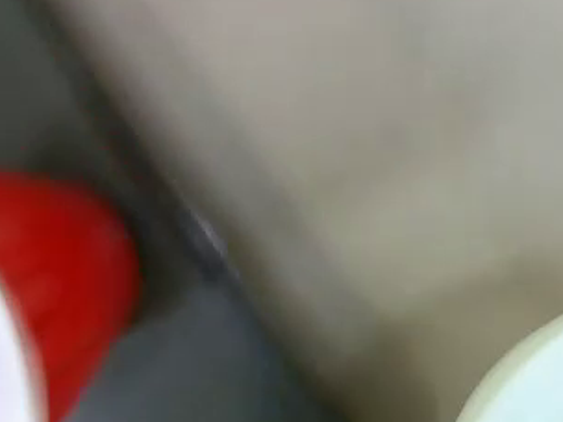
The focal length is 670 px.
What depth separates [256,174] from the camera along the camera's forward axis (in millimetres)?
216

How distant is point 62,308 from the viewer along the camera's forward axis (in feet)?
0.496

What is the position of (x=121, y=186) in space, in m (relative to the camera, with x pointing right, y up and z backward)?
(-0.054, 0.009, -0.223)

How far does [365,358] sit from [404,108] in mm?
84

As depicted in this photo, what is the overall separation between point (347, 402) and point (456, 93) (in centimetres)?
11.0

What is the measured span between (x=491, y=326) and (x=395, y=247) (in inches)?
1.65

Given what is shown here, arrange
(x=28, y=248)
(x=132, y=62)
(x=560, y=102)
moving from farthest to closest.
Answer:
(x=132, y=62) > (x=560, y=102) > (x=28, y=248)

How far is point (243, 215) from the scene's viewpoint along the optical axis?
0.718ft

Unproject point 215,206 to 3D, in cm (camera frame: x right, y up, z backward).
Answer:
(-2.2, 0.2, -22.0)

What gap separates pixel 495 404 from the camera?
5.12 inches

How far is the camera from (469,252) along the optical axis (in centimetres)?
20.8

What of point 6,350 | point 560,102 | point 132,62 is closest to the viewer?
point 6,350

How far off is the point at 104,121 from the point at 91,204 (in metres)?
0.028

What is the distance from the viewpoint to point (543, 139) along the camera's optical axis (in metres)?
0.198

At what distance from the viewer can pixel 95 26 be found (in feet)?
0.712

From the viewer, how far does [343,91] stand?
8.13 inches

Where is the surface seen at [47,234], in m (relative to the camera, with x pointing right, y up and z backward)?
(-0.058, -0.005, -0.160)

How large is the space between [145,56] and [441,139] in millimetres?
100

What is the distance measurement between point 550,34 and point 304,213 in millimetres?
97

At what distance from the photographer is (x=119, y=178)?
8.78 inches

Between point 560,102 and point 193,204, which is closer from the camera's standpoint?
point 560,102

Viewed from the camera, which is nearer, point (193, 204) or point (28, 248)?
point (28, 248)
